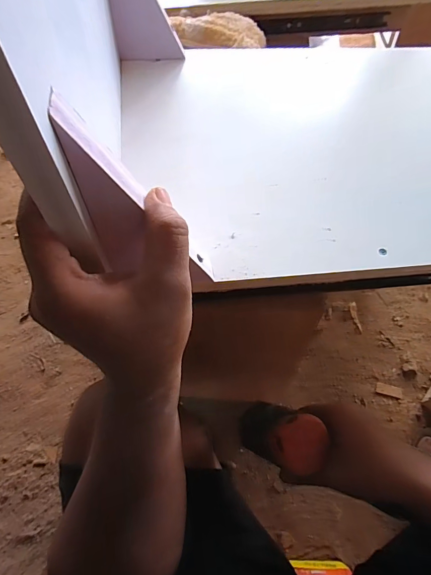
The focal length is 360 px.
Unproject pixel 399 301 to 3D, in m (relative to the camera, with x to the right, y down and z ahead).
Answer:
(0.493, 0.038, 0.939)

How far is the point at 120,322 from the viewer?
0.21 metres

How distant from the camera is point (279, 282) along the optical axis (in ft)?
1.05

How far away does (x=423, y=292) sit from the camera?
0.94m

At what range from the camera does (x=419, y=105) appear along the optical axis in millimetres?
446

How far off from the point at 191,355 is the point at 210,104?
1.669 ft

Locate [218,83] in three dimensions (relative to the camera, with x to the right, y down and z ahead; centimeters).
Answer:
(0.5, -24.7, 44.0)

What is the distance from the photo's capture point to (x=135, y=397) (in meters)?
0.24

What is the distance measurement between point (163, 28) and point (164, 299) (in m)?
0.35

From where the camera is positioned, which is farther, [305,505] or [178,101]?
[305,505]

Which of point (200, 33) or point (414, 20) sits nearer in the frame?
point (200, 33)

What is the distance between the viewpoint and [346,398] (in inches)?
33.07

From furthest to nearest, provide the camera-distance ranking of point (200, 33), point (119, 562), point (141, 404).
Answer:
point (200, 33) > point (119, 562) > point (141, 404)

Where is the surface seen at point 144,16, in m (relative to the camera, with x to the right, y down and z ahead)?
(-0.076, -0.292, 0.396)

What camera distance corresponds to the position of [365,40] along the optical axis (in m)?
1.42

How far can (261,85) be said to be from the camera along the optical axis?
0.45m

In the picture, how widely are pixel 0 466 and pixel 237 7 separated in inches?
39.61

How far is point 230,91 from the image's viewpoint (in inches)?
17.27

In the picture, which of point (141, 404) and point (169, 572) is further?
point (169, 572)

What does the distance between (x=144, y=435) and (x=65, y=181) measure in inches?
6.89

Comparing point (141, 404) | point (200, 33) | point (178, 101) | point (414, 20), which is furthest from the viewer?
point (414, 20)

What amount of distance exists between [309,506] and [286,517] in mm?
54

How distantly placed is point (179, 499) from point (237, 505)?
0.585 ft
